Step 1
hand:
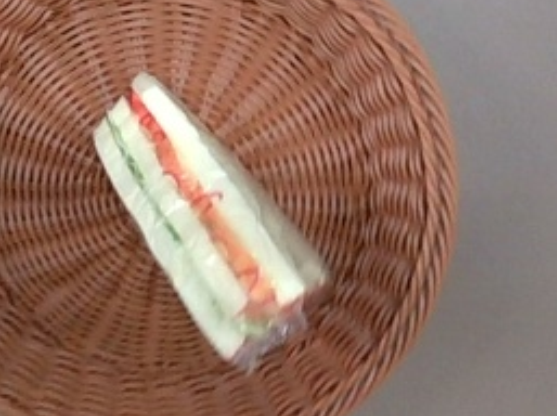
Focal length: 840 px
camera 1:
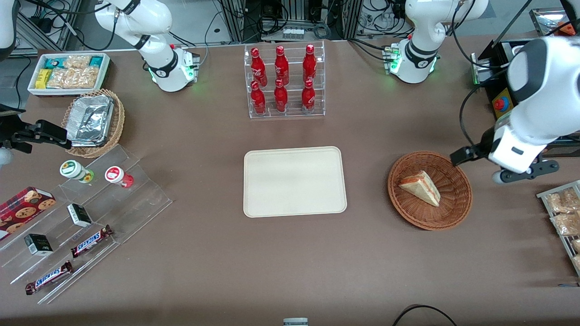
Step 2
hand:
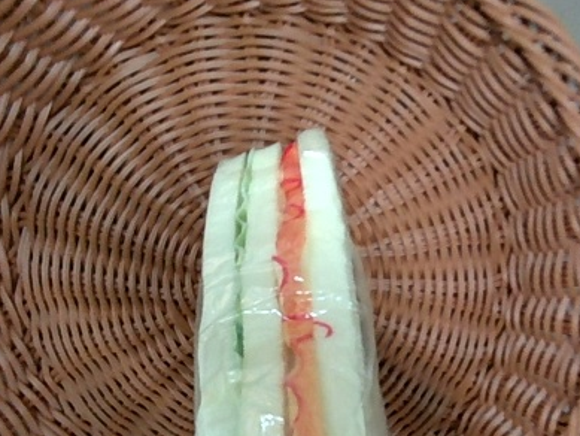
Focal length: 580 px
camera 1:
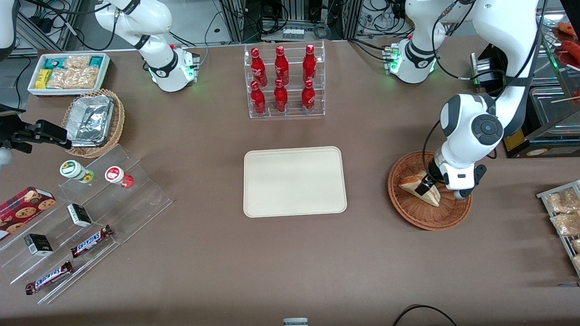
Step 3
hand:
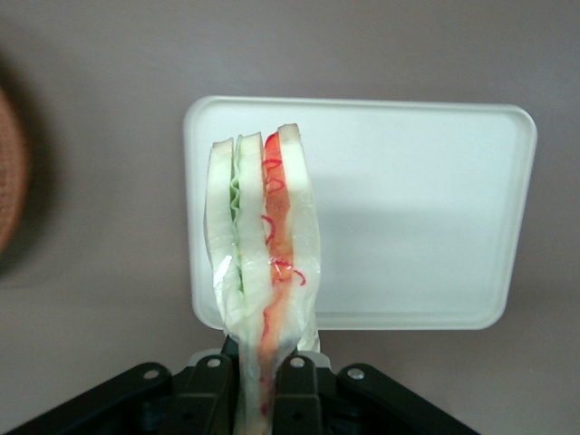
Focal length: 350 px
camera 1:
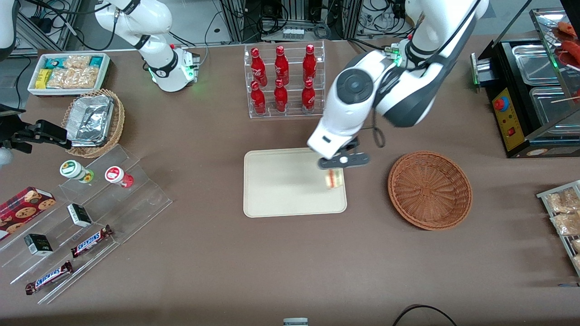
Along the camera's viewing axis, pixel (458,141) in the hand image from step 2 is 0.25 meters out.
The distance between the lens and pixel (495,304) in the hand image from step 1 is 0.50 meters.
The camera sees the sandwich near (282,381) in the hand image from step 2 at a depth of 0.16 meters.
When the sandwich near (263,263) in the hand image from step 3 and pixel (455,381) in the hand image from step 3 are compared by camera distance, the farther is pixel (455,381) in the hand image from step 3.
